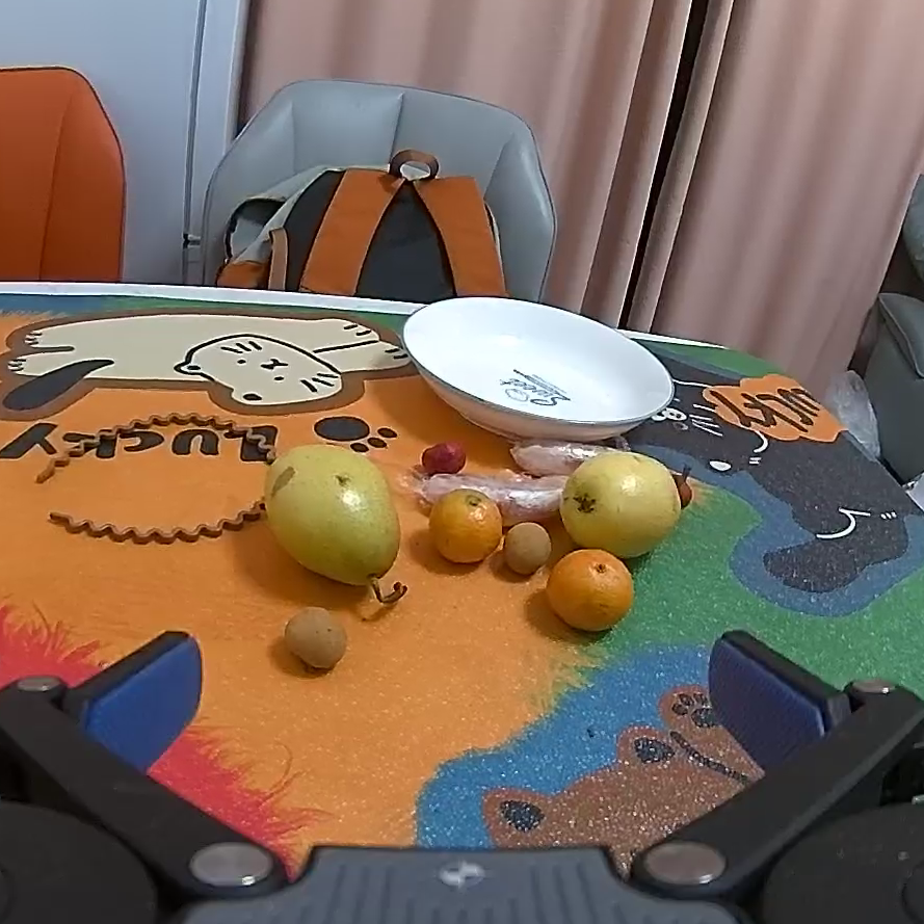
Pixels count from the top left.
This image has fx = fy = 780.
Input: With the pear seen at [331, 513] as the reference, is the white plate seen at [521, 368] to its left or right in the image?
Output: right
Input: Work out the camera-relative left/right, up/down and forward/back move that takes the small red fruit seen at [446, 457] to the spot where the pear seen at [331, 513] is.
Output: left 0.052 m, down 0.025 m, back 0.114 m
Input: Thinking about the backpack seen at [400, 232], would the pear need to go farther away from the camera or closer to the camera to end up in the same spot?
Output: farther
Input: Would a finger opening of 0.03 m be too small for the pear?
Output: yep
Input: If we moved the small brown longan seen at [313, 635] instead of the camera, which way sideways would it need to go to be horizontally centred in the photo?
Output: right
Input: If the robot picked up the small brown longan, which way would it have to carry it in the image to reach the small red fruit seen at [446, 457], down or up?
Output: up
